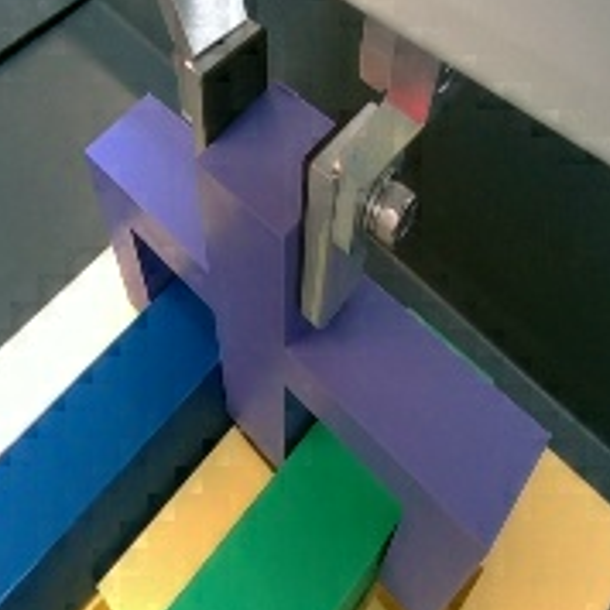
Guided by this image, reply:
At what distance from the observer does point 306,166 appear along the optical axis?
120mm

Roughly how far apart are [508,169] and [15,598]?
0.795ft

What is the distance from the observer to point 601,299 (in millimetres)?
253

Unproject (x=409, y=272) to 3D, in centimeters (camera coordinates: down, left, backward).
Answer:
(-1.4, -6.0, -32.0)

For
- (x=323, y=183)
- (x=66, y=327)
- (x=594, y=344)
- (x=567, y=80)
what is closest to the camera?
(x=567, y=80)

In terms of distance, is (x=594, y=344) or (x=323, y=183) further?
(x=594, y=344)

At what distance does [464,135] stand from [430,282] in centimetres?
6.9

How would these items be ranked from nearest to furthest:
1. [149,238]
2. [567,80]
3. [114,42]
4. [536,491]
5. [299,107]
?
1. [567,80]
2. [299,107]
3. [149,238]
4. [536,491]
5. [114,42]

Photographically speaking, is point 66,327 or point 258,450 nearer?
point 258,450

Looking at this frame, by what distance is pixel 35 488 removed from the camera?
6.61 inches

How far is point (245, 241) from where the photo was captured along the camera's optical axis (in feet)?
0.447

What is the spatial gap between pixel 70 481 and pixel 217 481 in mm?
55

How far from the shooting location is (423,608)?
6.70 inches

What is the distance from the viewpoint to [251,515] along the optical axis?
155mm

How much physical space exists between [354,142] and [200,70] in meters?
0.041

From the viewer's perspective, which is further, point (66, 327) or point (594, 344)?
point (594, 344)

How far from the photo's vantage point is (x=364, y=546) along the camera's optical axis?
0.492ft

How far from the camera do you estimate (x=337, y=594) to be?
145 millimetres

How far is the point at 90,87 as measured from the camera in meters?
0.397

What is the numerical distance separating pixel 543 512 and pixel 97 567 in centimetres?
16.5

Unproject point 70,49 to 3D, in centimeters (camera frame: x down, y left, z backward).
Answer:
(-15.3, 18.7, -41.8)

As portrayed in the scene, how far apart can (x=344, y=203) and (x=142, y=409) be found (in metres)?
0.103

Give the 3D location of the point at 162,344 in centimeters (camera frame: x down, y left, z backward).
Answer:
(1.1, 5.3, -19.5)
